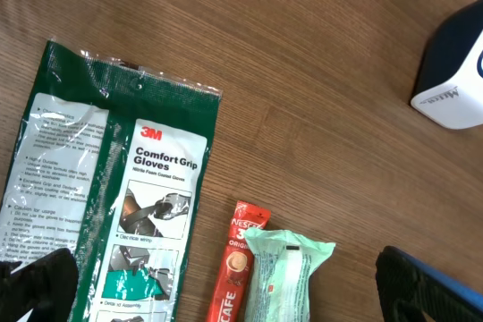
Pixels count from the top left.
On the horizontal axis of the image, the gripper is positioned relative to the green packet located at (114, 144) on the right.
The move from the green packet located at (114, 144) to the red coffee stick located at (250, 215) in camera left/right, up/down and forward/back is 4 in to the right, 2 in down and 2 in forward.
